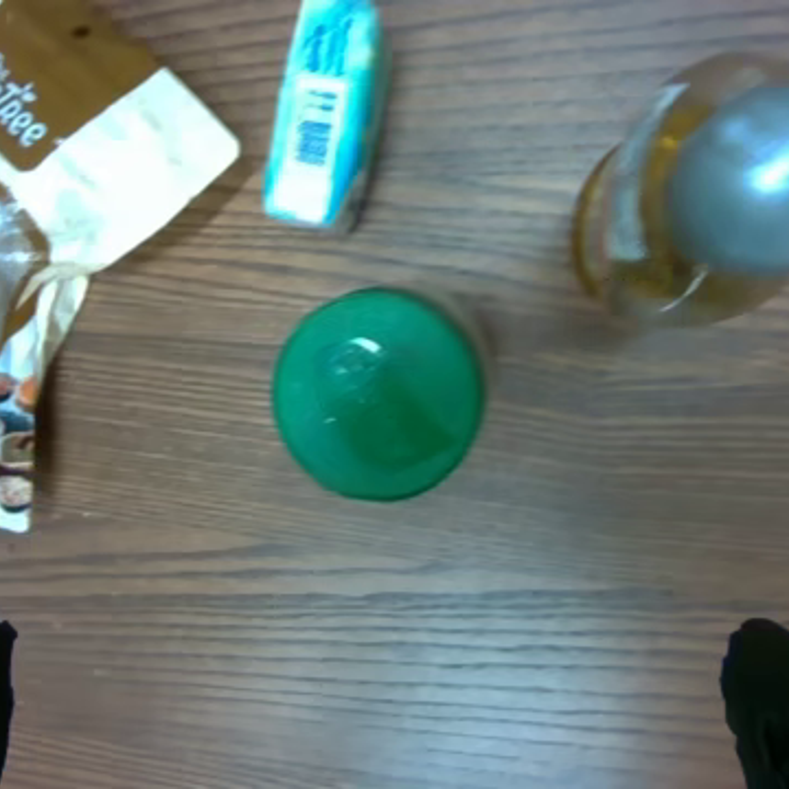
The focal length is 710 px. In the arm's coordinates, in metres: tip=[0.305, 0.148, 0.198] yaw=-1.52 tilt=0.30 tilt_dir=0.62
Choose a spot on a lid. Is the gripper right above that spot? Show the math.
Lid: at (380, 373)
Going straight down, the gripper lands at: (454, 435)
Offset right in the image: about -0.023 m
Offset up in the image: about 0.017 m
Image right, in the arm's axes = (cos(yaw), sin(yaw)) = (cos(-1.52), sin(-1.52)) = (0.051, -0.999)
Image up, in the arm's axes = (-sin(yaw), cos(yaw)) = (0.999, 0.051)
Move = offset right * image right + offset up * image up = -0.023 * (0.051, -0.999) + 0.017 * (0.999, 0.051) = (0.016, 0.024) m
New position = tip + move = (0.305, 0.148) + (0.016, 0.024) = (0.321, 0.172) m
Length of the move = sqrt(0.016^2 + 0.024^2) = 0.029 m
Lined up (within 0.02 m)? 0.029 >= 0.02, so no
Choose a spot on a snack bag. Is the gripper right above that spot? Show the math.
Snack bag: at (58, 145)
Going straight down, the gripper lands at: (454, 435)
Offset right in the image: about -0.149 m
Offset up in the image: about 0.092 m
Image right, in the arm's axes = (cos(yaw), sin(yaw)) = (cos(-1.52), sin(-1.52)) = (0.051, -0.999)
Image up, in the arm's axes = (-sin(yaw), cos(yaw)) = (0.999, 0.051)
Move = offset right * image right + offset up * image up = -0.149 * (0.051, -0.999) + 0.092 * (0.999, 0.051) = (0.084, 0.154) m
New position = tip + move = (0.305, 0.148) + (0.084, 0.154) = (0.389, 0.302) m
Length of the move = sqrt(0.084^2 + 0.154^2) = 0.175 m
Lined up (within 0.02 m)? 0.175 >= 0.02, so no
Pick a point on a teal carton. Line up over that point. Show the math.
Teal carton: at (336, 66)
Going straight down, the gripper lands at: (454, 435)
Offset right in the image: about -0.044 m
Offset up in the image: about 0.114 m
Image right, in the arm's axes = (cos(yaw), sin(yaw)) = (cos(-1.52), sin(-1.52)) = (0.051, -0.999)
Image up, in the arm's axes = (-sin(yaw), cos(yaw)) = (0.999, 0.051)
Move = offset right * image right + offset up * image up = -0.044 * (0.051, -0.999) + 0.114 * (0.999, 0.051) = (0.112, 0.050) m
New position = tip + move = (0.305, 0.148) + (0.112, 0.050) = (0.417, 0.198) m
Length of the move = sqrt(0.112^2 + 0.050^2) = 0.123 m
Lined up to begin with (within 0.02 m)? 0.123 >= 0.02, so no
